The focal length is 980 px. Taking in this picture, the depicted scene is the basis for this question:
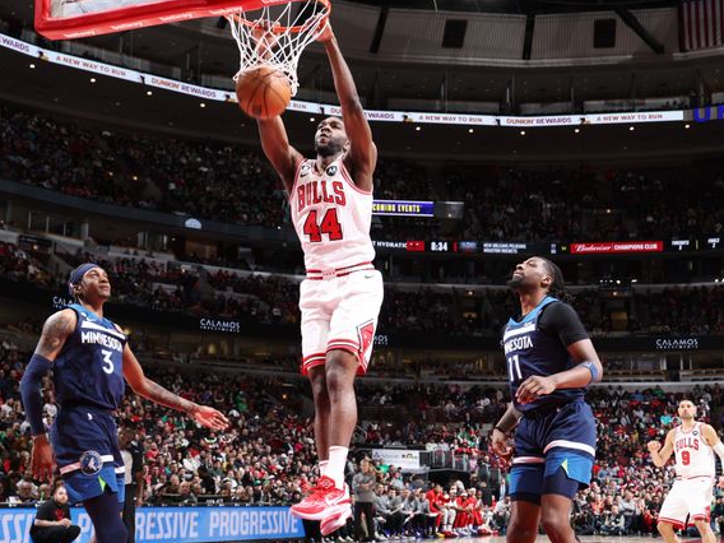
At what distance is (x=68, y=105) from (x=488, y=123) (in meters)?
16.2

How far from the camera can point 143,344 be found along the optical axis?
35.7 m

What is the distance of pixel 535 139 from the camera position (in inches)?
1644

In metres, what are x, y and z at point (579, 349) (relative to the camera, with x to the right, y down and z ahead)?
(1.29, 0.47, 5.90)

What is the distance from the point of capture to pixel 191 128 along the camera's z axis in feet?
131

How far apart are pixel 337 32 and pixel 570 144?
38.6ft

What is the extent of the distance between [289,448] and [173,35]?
15644mm

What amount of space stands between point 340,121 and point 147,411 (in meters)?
22.0

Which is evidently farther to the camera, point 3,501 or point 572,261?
point 572,261

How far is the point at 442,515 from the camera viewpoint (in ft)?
77.8

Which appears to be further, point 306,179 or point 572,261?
point 572,261

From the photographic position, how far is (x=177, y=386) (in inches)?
1211

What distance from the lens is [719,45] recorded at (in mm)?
35620

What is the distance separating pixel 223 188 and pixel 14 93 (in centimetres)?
858

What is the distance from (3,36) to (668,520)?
83.7 feet

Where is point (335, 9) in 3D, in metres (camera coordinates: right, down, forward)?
(-0.96, -9.57, 35.79)

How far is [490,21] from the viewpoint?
1501 inches

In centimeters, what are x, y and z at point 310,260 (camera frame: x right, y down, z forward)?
(-27, -6, 516)

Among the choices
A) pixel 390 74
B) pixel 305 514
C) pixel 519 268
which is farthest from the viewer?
pixel 390 74

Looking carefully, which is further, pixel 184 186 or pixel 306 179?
pixel 184 186

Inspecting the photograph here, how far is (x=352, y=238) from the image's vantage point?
5.10 m

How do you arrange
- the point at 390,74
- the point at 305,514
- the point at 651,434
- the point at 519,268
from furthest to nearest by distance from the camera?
the point at 390,74
the point at 651,434
the point at 519,268
the point at 305,514

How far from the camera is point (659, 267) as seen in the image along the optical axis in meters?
43.4
